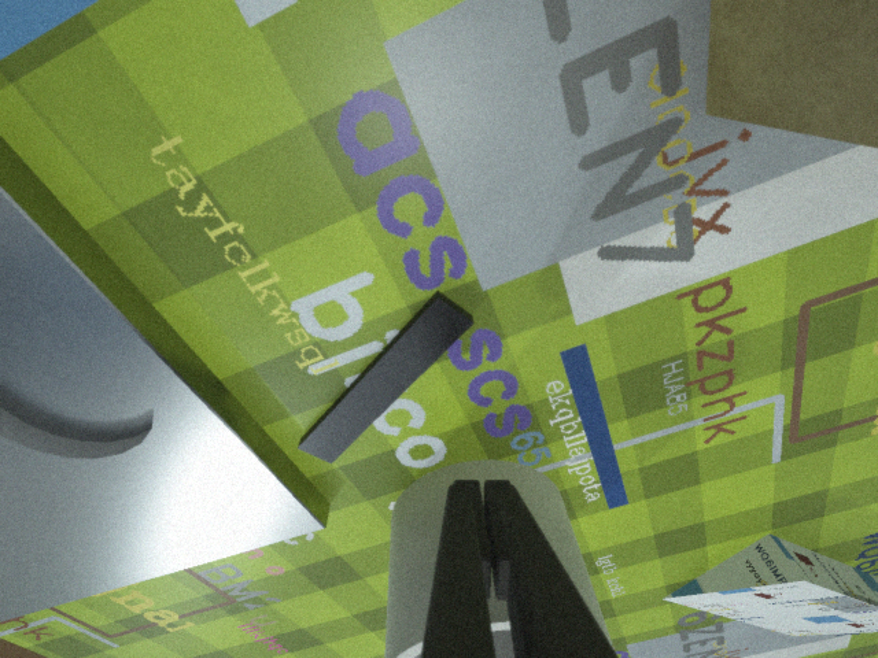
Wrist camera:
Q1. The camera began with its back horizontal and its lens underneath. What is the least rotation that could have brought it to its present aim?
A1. 33°

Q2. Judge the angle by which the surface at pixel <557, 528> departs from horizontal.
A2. 89°

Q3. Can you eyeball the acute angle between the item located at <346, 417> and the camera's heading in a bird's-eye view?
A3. 45°

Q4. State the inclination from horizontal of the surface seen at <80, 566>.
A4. 0°

